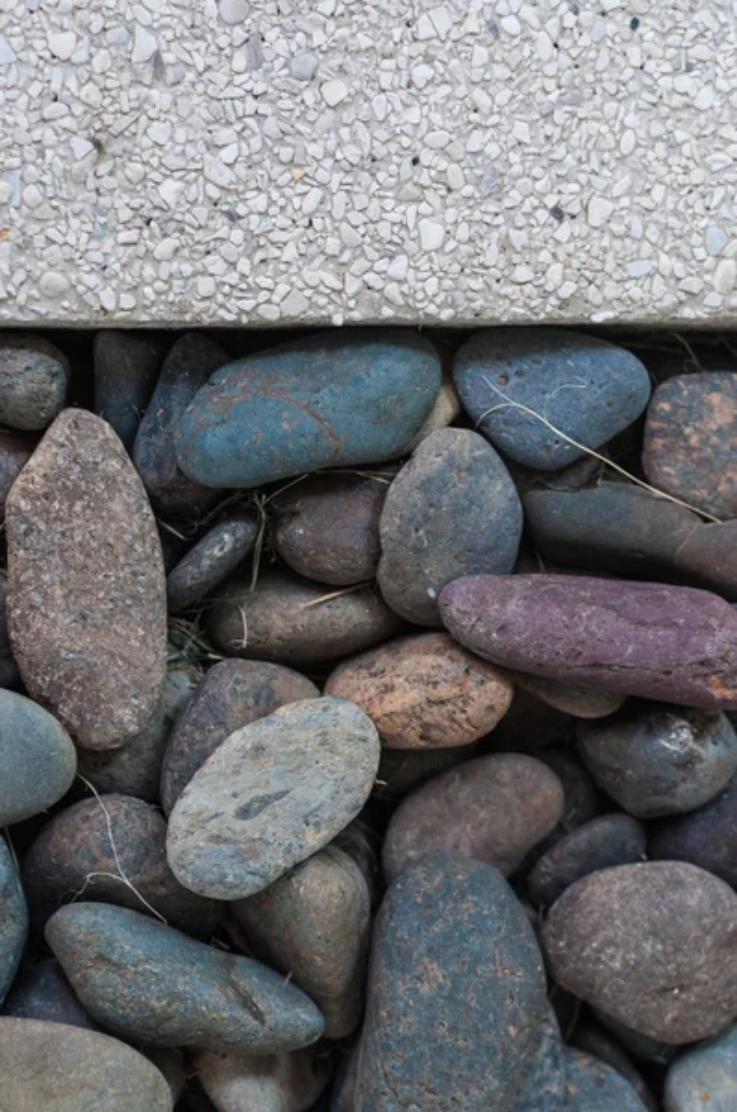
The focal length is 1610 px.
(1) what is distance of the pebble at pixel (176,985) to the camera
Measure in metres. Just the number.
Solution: 0.455
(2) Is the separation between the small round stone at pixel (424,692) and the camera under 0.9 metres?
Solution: Yes
